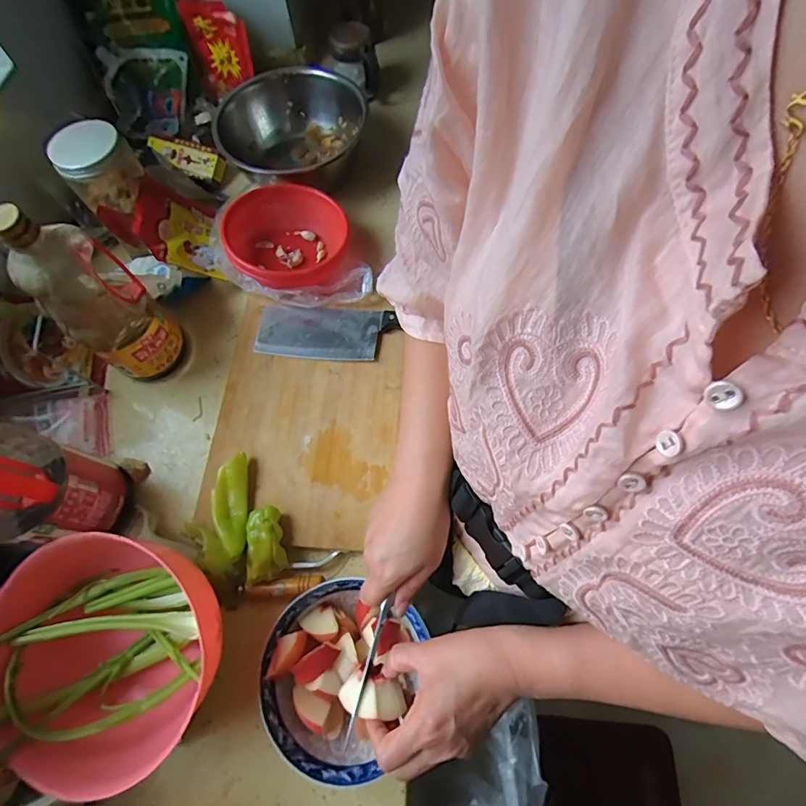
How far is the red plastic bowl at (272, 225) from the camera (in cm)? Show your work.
Opposite edges: (220, 236), (350, 236)
True size ~ 18.5 cm
Size in the image = 350 - 220 = 130 px
Focal length ~ 440 px
Distance = focal length * true size / size in the image = 440 * 18.5 / 130 = 62.6 cm
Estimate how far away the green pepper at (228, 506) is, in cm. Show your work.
Opposite edges: (236, 454), (233, 560)
True size ~ 12.4 cm
Size in the image = sqrt((236 - 233)**2 + (560 - 454)**2) = 106 px
Distance = focal length * true size / size in the image = 440 * 12.4 / 106 = 51.5 cm
